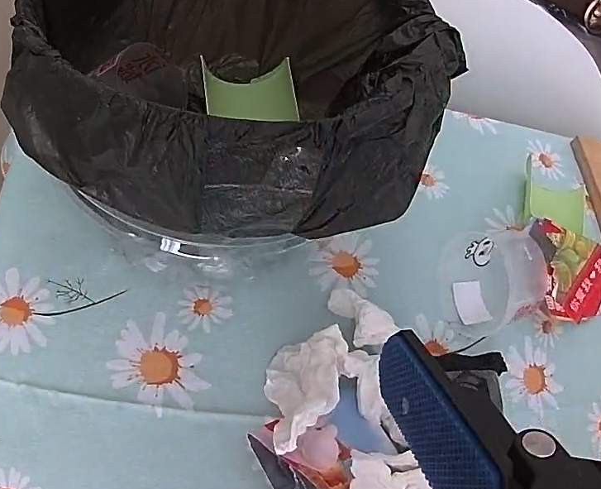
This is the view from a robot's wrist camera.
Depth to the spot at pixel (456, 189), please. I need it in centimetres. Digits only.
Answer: 46.5
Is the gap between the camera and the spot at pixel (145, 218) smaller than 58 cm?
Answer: Yes.
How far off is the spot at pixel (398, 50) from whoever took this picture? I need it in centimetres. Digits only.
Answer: 26.2
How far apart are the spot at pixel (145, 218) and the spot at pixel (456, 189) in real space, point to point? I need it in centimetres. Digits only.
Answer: 32.0
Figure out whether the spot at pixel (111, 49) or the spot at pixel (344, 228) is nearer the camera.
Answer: spot at pixel (344, 228)
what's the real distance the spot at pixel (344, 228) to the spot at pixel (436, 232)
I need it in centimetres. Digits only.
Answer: 19.1
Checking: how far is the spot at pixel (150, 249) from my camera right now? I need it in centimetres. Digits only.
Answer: 33.3
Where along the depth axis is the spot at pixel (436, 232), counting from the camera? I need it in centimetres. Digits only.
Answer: 43.3
